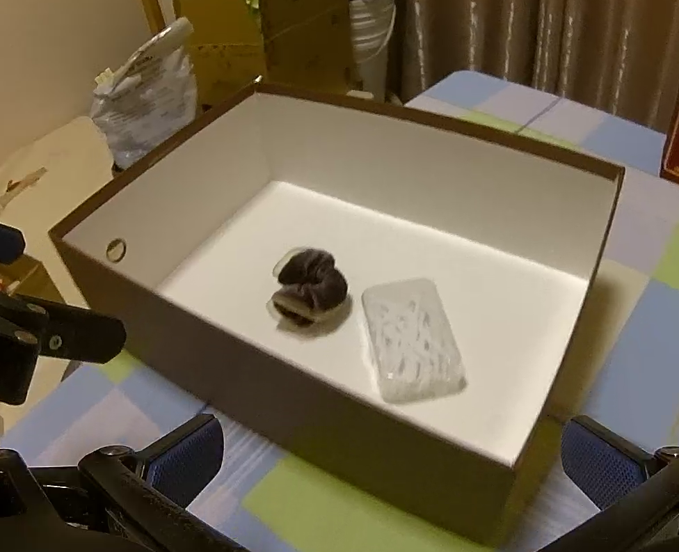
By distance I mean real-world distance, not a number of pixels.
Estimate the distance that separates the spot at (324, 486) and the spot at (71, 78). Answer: About 1.594 metres.
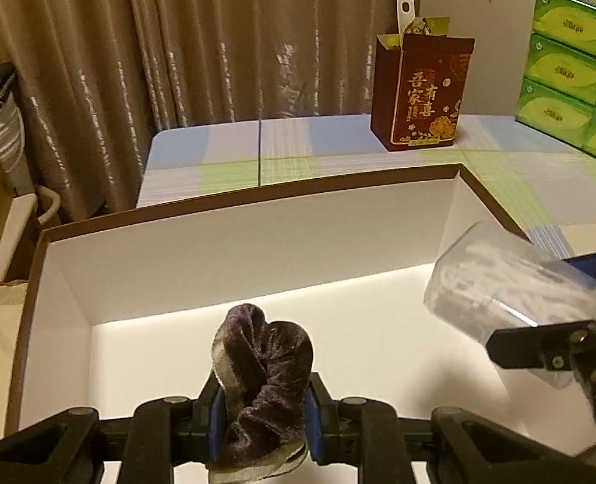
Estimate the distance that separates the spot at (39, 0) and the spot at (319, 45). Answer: About 0.973 metres.
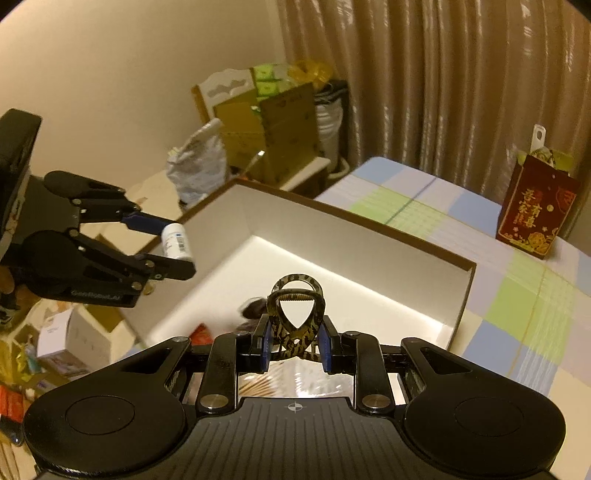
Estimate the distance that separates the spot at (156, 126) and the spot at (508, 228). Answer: About 1.618 metres.
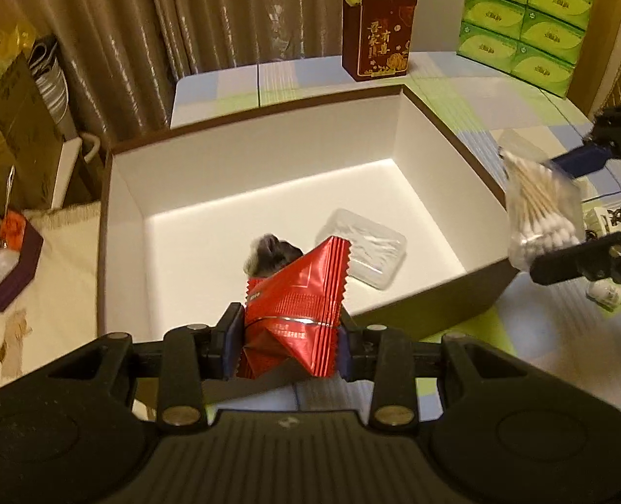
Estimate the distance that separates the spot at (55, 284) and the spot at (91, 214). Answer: About 0.211 metres.
